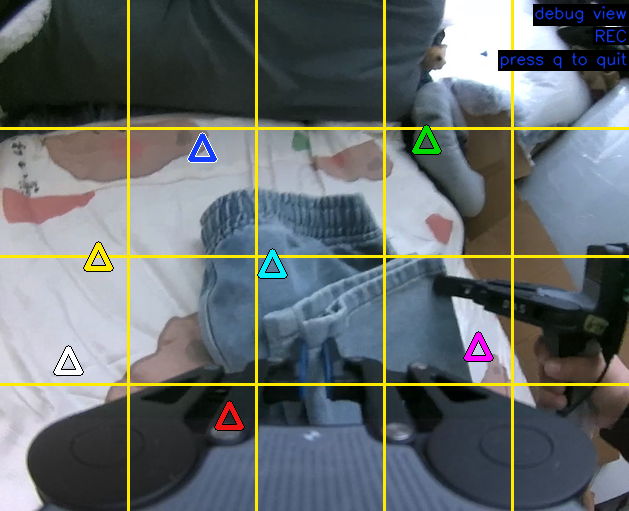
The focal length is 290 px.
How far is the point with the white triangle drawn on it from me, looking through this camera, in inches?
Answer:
5.7 inches.
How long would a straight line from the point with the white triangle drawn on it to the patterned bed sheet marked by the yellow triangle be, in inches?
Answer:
3.6 inches.
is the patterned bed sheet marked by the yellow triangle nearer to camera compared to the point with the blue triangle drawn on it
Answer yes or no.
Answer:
Yes.
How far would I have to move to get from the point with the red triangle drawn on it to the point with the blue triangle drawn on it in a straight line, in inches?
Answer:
13.2 inches.
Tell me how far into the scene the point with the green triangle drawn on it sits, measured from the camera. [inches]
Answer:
19.0 inches.
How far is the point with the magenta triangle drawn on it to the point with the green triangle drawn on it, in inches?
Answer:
15.7 inches.
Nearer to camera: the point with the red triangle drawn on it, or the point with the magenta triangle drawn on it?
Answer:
The point with the red triangle drawn on it.
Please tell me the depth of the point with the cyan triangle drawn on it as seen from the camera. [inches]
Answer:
7.9 inches.
